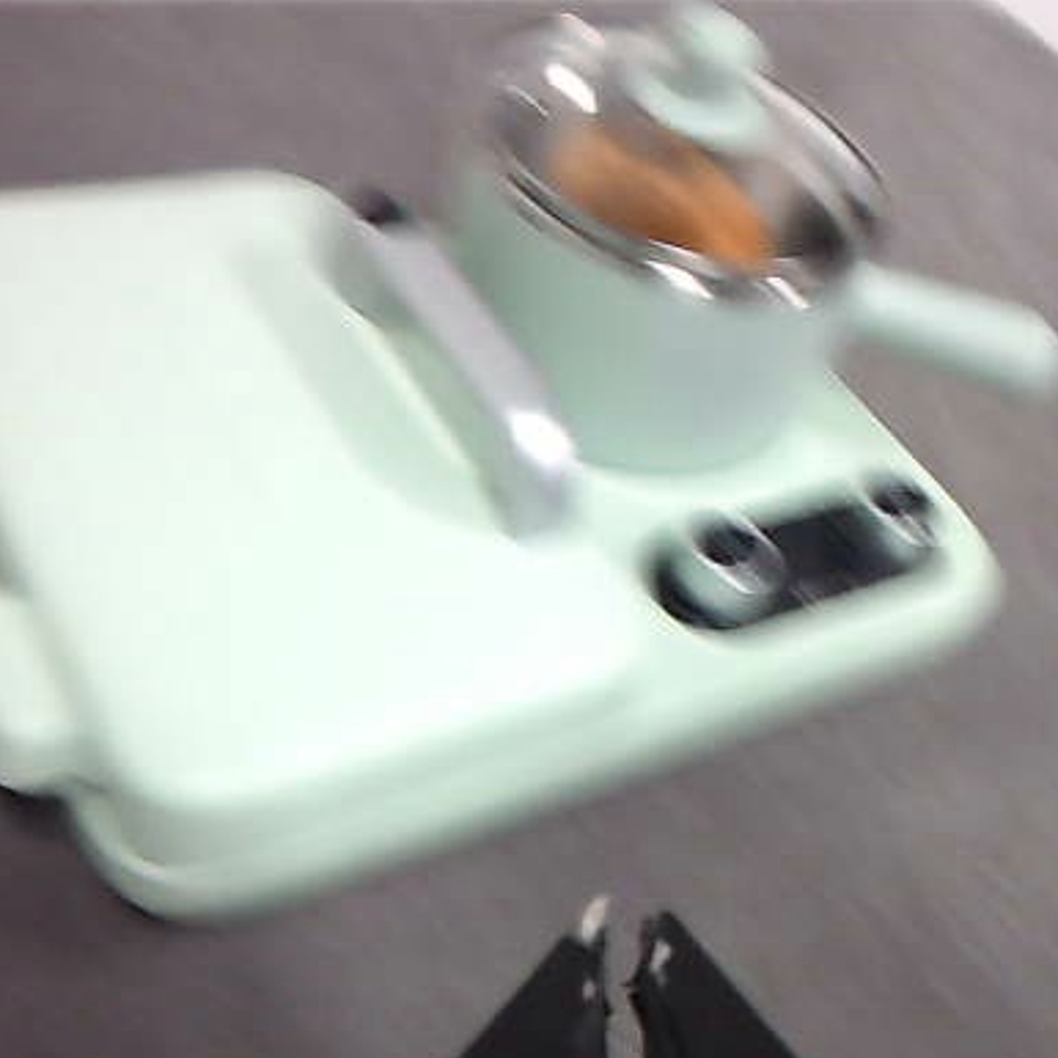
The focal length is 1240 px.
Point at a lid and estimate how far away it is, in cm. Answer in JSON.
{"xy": [649, 136], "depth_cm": 43.9}
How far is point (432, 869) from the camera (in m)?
0.41
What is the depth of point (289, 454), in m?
0.38
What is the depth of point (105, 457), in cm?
36.5
